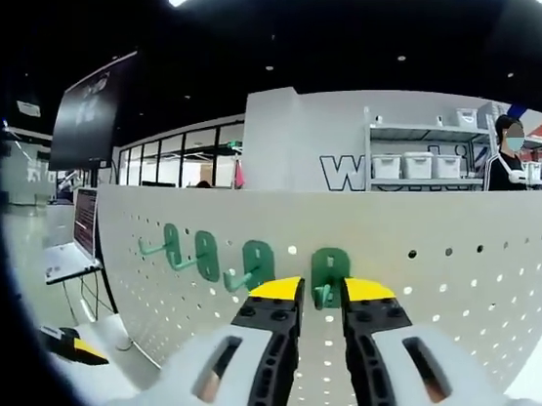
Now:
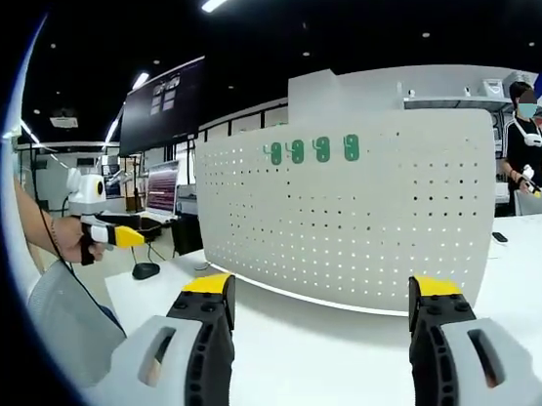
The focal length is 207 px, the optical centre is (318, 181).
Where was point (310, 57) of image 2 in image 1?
[273, 71]
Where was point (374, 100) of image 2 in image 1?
[337, 124]
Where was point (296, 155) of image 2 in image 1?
[206, 265]
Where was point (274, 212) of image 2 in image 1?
[188, 336]
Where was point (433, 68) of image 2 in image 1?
[403, 94]
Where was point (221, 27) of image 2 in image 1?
[187, 28]
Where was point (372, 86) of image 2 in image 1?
[336, 109]
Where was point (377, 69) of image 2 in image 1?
[343, 91]
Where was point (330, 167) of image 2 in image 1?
hidden
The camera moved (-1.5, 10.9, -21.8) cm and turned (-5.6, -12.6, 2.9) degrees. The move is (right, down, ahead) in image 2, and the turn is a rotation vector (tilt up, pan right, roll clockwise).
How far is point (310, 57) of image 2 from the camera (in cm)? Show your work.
Match in image 1: (273, 71)
Lens distortion: too large to triangulate
Depth ~ 263.5 cm
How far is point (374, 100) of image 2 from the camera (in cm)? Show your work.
Match in image 1: (337, 124)
Lens distortion: too large to triangulate
Depth ~ 267.6 cm
